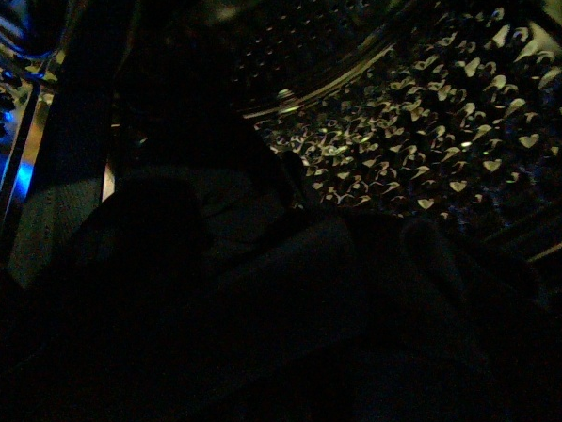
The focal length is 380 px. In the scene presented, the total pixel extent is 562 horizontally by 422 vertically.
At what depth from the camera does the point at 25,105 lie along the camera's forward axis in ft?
1.128

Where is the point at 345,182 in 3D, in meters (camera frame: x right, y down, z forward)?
(0.065, -0.029, 0.381)

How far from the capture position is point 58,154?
0.330 meters

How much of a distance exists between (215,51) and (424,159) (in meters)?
0.255

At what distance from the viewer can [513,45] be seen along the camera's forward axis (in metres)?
0.311

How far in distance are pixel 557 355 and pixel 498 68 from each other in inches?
12.37

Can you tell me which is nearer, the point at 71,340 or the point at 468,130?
the point at 71,340

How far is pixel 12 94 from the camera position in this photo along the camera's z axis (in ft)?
1.118

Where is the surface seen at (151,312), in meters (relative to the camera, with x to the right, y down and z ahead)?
(-0.031, 0.024, 0.089)

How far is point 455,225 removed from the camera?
303 millimetres

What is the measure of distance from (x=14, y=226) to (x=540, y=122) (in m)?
0.403

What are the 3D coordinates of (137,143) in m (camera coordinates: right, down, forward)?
(-0.155, -0.073, 0.403)

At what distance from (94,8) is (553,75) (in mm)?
376

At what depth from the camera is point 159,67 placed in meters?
0.407

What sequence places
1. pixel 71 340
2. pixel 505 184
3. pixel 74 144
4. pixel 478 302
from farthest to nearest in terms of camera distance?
pixel 74 144, pixel 505 184, pixel 478 302, pixel 71 340

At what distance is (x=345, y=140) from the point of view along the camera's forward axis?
1.325 ft

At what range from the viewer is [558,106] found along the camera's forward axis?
0.272 m

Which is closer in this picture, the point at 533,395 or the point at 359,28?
the point at 533,395

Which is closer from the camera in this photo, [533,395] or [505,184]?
[533,395]

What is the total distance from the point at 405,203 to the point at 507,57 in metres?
0.146

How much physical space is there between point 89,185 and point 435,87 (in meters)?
0.329

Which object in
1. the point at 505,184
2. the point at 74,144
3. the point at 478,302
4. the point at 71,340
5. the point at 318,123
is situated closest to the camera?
the point at 71,340

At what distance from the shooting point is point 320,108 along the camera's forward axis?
0.441 metres
